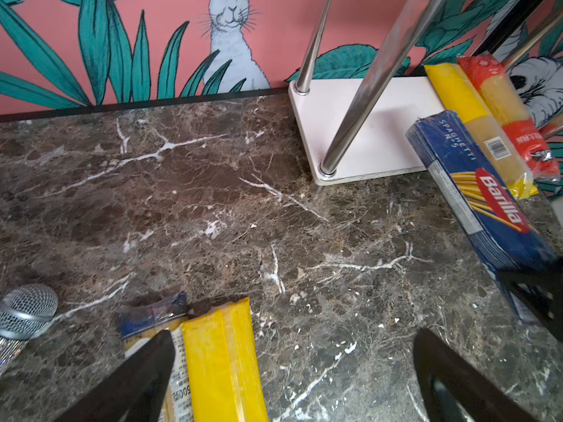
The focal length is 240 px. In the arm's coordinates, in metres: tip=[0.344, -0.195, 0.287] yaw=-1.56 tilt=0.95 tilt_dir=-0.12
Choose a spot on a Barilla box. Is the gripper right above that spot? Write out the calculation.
Barilla box: at (510, 247)
Going straight down, the gripper lands at: (254, 339)
Error right in the image ≈ 0.281 m
Error up in the image ≈ 0.085 m
Image right, in the arm's axes = (cos(yaw), sin(yaw)) = (cos(-1.56), sin(-1.56)) = (0.011, -1.000)
Image up, in the arm's axes = (-sin(yaw), cos(yaw)) = (1.000, 0.011)
Move = error right * image right + error up * image up = 0.281 * (0.011, -1.000) + 0.085 * (1.000, 0.011) = (0.088, -0.280) m
Target = tip + move = (0.344, -0.195) + (0.088, -0.280) = (0.432, -0.475) m
Length of the move = sqrt(0.088^2 + (-0.280)^2) = 0.294 m
Lined up (within 0.02 m)? 0.294 >= 0.02, so no
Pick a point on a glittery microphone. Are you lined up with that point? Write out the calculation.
Glittery microphone: at (25, 311)
Going straight down, the gripper lands at: (254, 339)
Error right in the image ≈ -0.247 m
Error up in the image ≈ 0.027 m
Image right, in the arm's axes = (cos(yaw), sin(yaw)) = (cos(-1.56), sin(-1.56)) = (0.011, -1.000)
Image up, in the arm's axes = (-sin(yaw), cos(yaw)) = (1.000, 0.011)
Move = error right * image right + error up * image up = -0.247 * (0.011, -1.000) + 0.027 * (1.000, 0.011) = (0.024, 0.247) m
Target = tip + move = (0.344, -0.195) + (0.024, 0.247) = (0.368, 0.052) m
Length of the move = sqrt(0.024^2 + 0.247^2) = 0.248 m
Lined up (within 0.02 m)? 0.248 >= 0.02, so no
